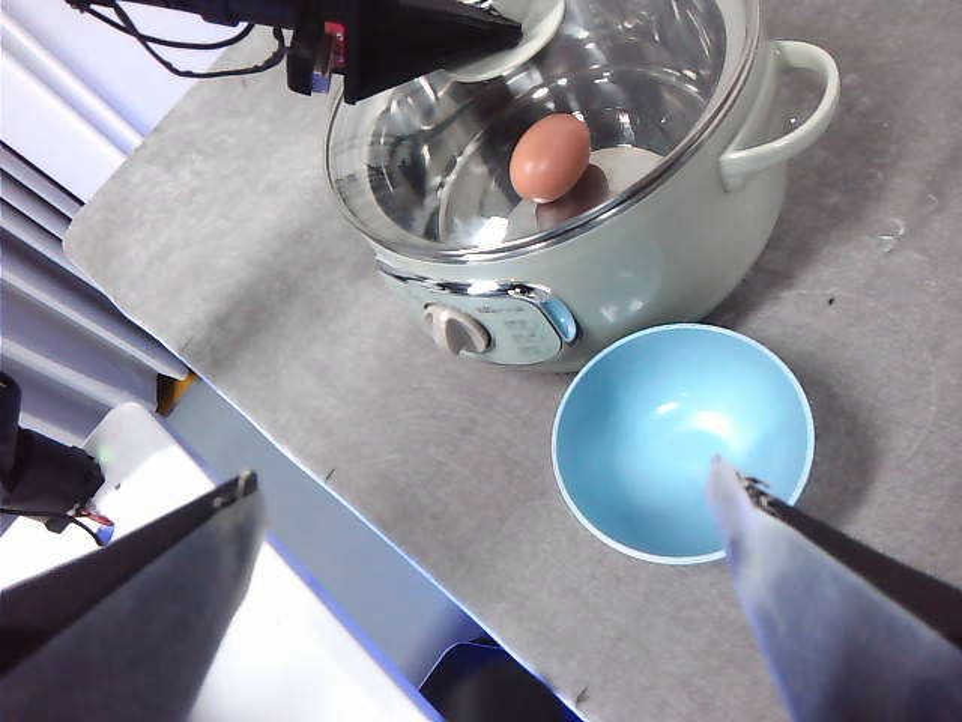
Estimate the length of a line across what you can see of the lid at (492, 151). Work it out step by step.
Physical size ≈ 21.8 cm
Opposite edges: (346, 214), (757, 38)
Size in the image = √((757 - 346)² + (214 - 38)²) = 447 px
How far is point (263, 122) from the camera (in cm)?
71.6
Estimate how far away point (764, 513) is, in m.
0.11
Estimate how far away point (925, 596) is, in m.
0.09
